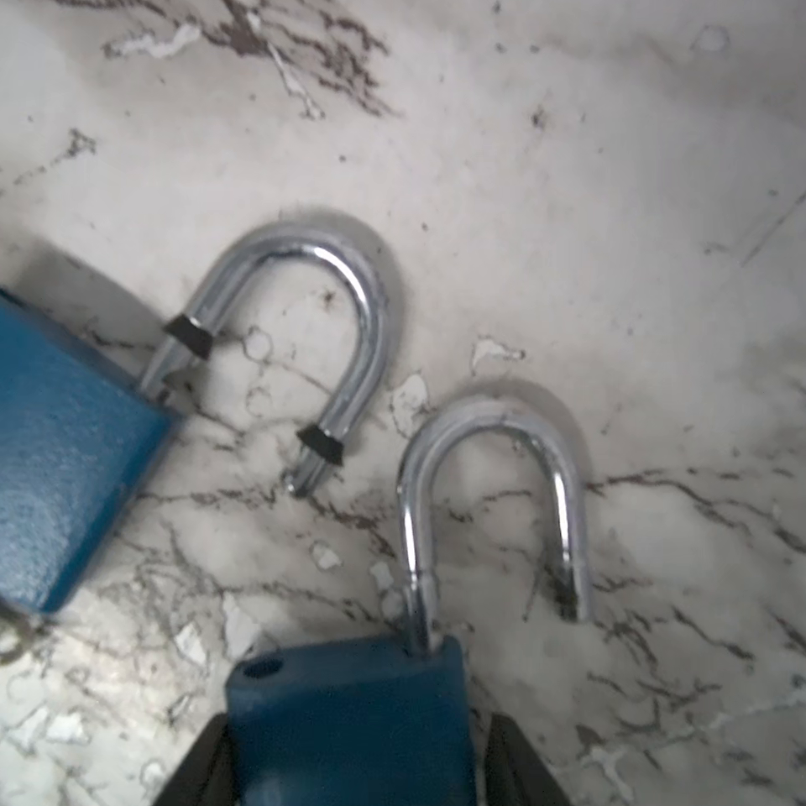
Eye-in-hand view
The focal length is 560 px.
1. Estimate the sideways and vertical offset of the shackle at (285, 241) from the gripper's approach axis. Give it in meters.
left 0.012 meters; up 0.072 meters
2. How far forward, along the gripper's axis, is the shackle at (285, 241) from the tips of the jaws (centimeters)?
2.9 centimeters
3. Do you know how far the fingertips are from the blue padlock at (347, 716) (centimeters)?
1.5 centimeters
